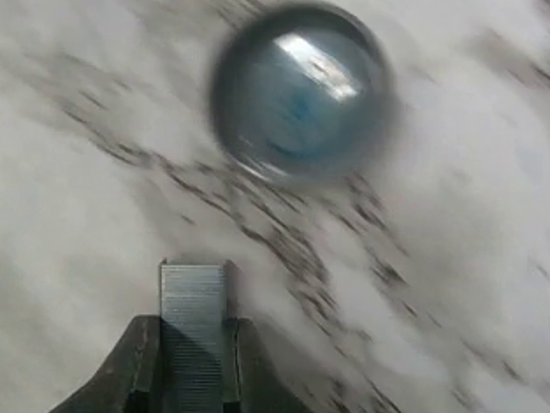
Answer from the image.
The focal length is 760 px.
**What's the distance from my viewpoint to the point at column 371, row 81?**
0.134 metres

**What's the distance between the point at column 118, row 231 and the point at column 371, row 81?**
0.059 metres

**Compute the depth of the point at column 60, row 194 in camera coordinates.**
0.155 metres

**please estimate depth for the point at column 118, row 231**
0.154 metres

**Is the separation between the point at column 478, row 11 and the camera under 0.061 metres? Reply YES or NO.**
NO

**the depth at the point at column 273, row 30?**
0.135 metres

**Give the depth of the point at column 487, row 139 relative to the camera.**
0.143 metres

